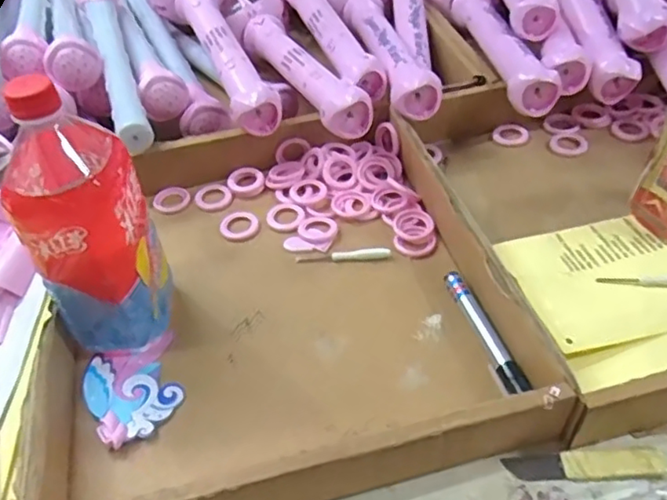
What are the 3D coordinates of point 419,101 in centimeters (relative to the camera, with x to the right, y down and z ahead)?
(8.5, -14.7, 61.8)

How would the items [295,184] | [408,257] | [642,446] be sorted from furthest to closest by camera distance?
[295,184], [408,257], [642,446]

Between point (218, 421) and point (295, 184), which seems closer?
point (218, 421)

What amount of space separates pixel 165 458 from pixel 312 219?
0.844 ft

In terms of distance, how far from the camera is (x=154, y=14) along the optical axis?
78.8 cm

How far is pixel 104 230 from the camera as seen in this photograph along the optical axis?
414 millimetres

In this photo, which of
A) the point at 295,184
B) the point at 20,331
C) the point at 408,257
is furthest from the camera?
the point at 295,184

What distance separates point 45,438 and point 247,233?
10.00 inches

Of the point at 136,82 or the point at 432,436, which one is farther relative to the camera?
the point at 136,82

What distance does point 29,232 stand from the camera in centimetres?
40.4

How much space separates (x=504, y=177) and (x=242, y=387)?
34.5cm

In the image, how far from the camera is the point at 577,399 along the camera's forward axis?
39.7 cm

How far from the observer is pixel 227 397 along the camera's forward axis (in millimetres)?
468

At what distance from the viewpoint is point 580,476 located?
41.5 centimetres

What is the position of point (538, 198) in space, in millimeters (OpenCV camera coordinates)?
(201, -51, 614)

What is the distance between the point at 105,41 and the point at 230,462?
0.48 metres

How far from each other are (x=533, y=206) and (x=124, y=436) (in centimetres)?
41.9

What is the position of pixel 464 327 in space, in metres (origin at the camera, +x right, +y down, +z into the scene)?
(0.104, 0.062, 0.498)

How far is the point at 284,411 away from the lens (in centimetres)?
45.7

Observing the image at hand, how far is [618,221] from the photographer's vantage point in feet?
1.88

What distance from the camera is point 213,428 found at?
45.0 cm

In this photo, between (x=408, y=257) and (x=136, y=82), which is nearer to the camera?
(x=408, y=257)

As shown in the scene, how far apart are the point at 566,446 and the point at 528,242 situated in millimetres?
178
